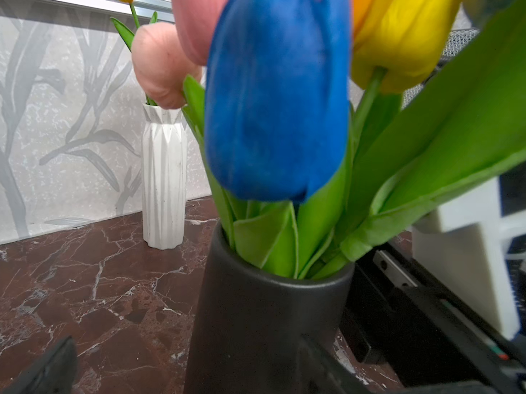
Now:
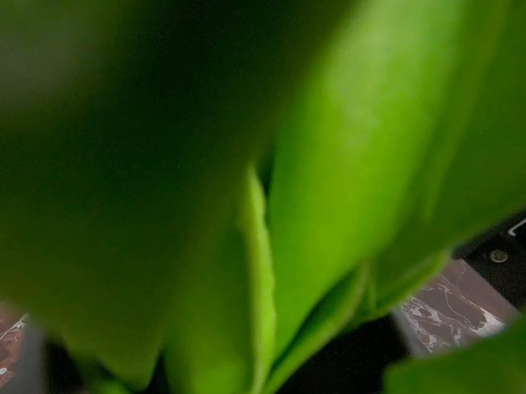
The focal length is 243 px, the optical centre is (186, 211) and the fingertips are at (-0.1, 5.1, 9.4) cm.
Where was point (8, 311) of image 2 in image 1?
[122, 283]
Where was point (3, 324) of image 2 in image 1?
[120, 290]
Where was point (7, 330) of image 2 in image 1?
[122, 294]
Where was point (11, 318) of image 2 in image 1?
[124, 287]
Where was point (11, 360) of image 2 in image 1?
[126, 312]
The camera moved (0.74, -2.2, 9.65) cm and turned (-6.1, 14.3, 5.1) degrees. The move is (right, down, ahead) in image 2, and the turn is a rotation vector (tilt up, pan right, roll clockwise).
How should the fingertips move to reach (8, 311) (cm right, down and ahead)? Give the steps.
Match in image 1: (122, 283)
Lens distortion: small
With the camera's turn undone = (122, 283) rotated by (6.1, -14.3, -5.1) degrees = (60, 270)
Shift in x = 60 − 8 = 52 px
Pixels from centre = 60 − 186 = -126 px
Depth = (focal length × move right − pixels from centre × move ahead) ÷ shift = (243 × 0.74 − (-126) × 9.65) ÷ 52 = (179.82 − (-1215.9)) ÷ 52 = 1395.72 ÷ 52 = 26.8 cm
Right of the camera ≈ -19.6 cm
Down from the camera ≈ 10.4 cm
Offset = (right, down, depth) − fingertips = (-19.6, 10.4, 26.8) − (-0.1, 5.1, 9.4) = (-19.5, 5.3, 17.4) cm
Between the fingers? no
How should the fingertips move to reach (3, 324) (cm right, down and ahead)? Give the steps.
Match in image 1: (120, 290)
Lens distortion: small
With the camera's turn undone = (120, 290) rotated by (6.1, -14.3, -5.1) degrees = (59, 277)
Shift in x = 59 − 3 = 56 px
Pixels from centre = 59 − 186 = -127 px
Depth = (focal length × move right − pixels from centre × move ahead) ÷ shift = (243 × 0.74 − (-127) × 9.65) ÷ 56 = (179.82 − (-1225.55)) ÷ 56 = 1405.37 ÷ 56 = 25.1 cm
Right of the camera ≈ -18.9 cm
Down from the camera ≈ 11.0 cm
Offset = (right, down, depth) − fingertips = (-18.9, 11.0, 25.1) − (-0.1, 5.1, 9.4) = (-18.8, 5.9, 15.7) cm
Between the fingers? no
